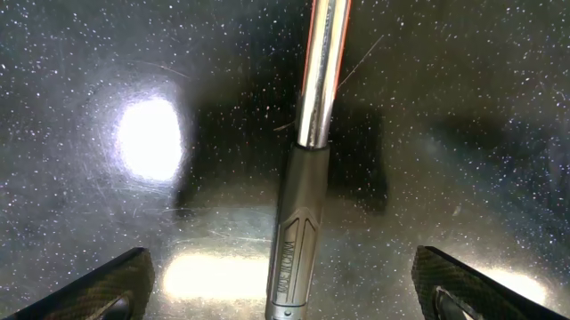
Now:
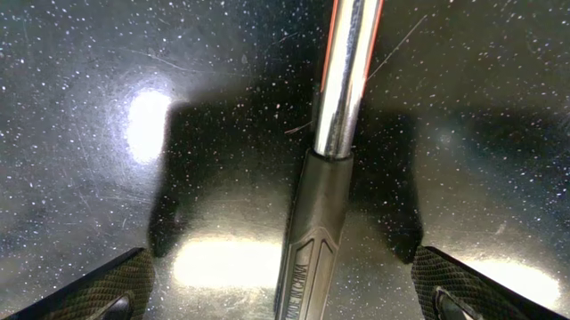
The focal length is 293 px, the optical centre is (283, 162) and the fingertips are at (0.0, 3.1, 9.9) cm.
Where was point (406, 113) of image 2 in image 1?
[372, 112]
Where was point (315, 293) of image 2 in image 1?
[302, 267]
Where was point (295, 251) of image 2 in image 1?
[283, 229]
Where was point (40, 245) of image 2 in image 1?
[59, 233]
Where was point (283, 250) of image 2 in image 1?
[274, 234]
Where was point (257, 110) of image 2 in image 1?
[251, 111]
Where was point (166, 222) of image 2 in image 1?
[172, 210]
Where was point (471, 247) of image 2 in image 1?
[434, 227]
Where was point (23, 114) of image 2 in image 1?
[53, 116]
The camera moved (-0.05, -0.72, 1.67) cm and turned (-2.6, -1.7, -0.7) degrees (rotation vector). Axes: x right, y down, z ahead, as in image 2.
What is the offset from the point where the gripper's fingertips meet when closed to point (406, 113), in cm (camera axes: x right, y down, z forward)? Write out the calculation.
Same point in image 1: (372, 112)
Lens distortion: small
Corrected for the turn = (372, 112) rotated by (2.6, 1.7, 0.7) degrees = (383, 99)
Disparity in x = 383 − 406 = -23 px
Pixels from centre = 383 − 283 = 100 px
Depth = (focal length × move right − pixels from centre × move ahead) ÷ disparity = (293 × (-0.05) − 100 × 1.67) ÷ (-23) = (-14.65 − 167) ÷ (-23) = -181.65 ÷ (-23) = 7.9 cm
Right of the camera = (x − centre x) × depth ÷ focal length = (406 − 283) × 7.9 ÷ 293 = 3.3 cm
Down from the camera = (y − centre y) × depth ÷ focal length = (113 − 162) × 7.9 ÷ 293 = -1.3 cm
Offset = (right, down, depth) − fingertips = (3.3, -1.3, 7.9) − (0.0, 3.1, 9.9) = (3.3, -4.4, -2.0) cm
Between the fingers? no
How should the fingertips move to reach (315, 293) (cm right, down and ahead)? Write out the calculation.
Same point in image 1: (302, 267)
Lens distortion: small
Corrected for the turn = (302, 267) rotated by (2.6, 1.7, 0.7) degrees = (309, 253)
Disparity in y = 253 − 293 = -40 px
Pixels from centre = 253 − 162 = 91 px
Depth = (focal length × move down − pixels from centre × move ahead) ÷ disparity = (293 × (-0.72) − 91 × 1.67) ÷ (-40) = (-210.96 − 151.97) ÷ (-40) = -362.93 ÷ (-40) = 9.1 cm
Right of the camera = (x − centre x) × depth ÷ focal length = (315 − 283) × 9.1 ÷ 293 = 1.0 cm
Down from the camera = (y − centre y) × depth ÷ focal length = (293 − 162) × 9.1 ÷ 293 = 4.1 cm
Offset = (right, down, depth) − fingertips = (1.0, 4.1, 9.1) − (0.0, 3.1, 9.9) = (1.0, 1.0, -0.8) cm
Between the fingers? yes
